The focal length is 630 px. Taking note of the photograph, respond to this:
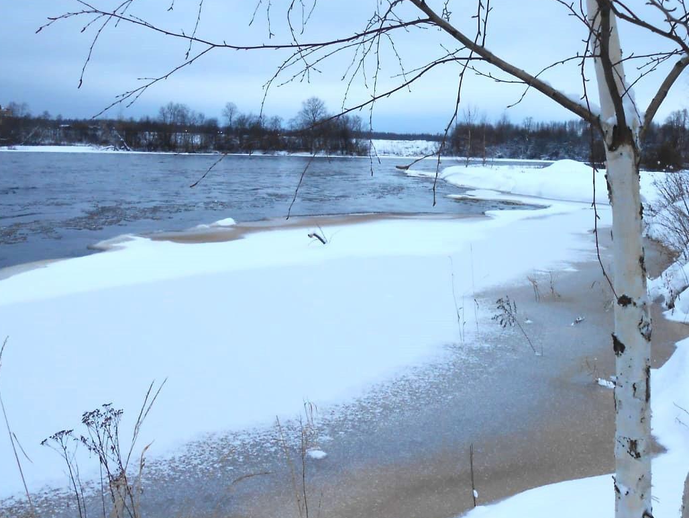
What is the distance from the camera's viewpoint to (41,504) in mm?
3784

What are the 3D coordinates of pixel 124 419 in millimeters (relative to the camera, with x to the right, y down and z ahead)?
(-1556, 1133, 4686)

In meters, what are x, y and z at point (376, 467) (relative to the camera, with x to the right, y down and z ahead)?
(0.21, 1.31, 4.06)

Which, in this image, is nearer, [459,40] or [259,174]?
[459,40]

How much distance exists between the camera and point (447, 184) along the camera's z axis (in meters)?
33.5

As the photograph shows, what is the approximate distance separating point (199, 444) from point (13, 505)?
109 cm

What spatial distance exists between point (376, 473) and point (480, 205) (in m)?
18.7

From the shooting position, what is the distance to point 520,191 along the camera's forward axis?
27811 mm

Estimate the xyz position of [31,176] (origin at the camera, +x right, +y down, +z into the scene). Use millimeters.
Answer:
(-14599, -3931, 30472)

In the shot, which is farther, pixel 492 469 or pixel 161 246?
pixel 161 246

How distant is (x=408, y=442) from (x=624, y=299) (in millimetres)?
3186

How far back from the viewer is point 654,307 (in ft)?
25.2

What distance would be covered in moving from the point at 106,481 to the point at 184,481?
0.47m

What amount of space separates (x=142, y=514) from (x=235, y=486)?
54cm

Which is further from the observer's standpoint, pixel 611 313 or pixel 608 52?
pixel 611 313

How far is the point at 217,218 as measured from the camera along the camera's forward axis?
17.2m

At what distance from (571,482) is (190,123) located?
243ft

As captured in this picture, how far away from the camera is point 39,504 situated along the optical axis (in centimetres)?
378

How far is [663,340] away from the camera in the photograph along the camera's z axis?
6.12 meters

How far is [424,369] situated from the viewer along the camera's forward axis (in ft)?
18.6

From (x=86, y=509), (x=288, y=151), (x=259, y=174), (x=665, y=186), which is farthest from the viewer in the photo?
(x=259, y=174)

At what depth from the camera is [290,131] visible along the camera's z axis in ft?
5.22

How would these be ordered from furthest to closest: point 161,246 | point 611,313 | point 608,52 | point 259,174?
point 259,174, point 161,246, point 611,313, point 608,52
